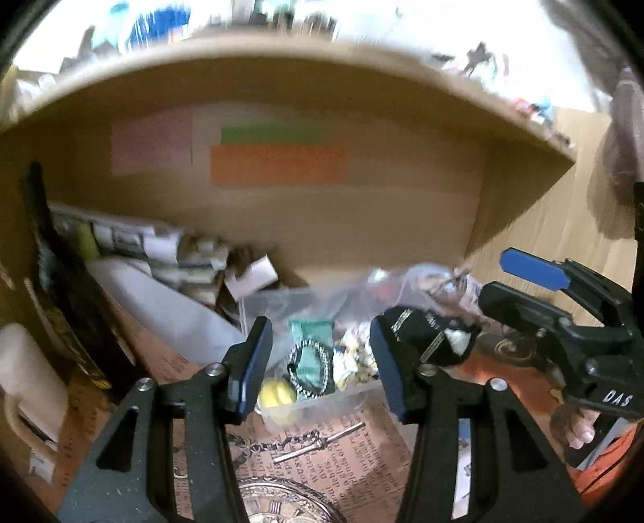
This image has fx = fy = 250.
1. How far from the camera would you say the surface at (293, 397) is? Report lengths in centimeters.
21.0 centimeters
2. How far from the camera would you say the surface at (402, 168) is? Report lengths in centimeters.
38.9 centimeters
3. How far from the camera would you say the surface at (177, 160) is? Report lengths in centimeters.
29.7 centimeters
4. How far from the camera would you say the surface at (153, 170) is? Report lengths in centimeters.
29.2 centimeters
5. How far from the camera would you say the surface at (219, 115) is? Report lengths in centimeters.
28.5 centimeters
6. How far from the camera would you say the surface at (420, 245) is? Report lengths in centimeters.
47.3 centimeters
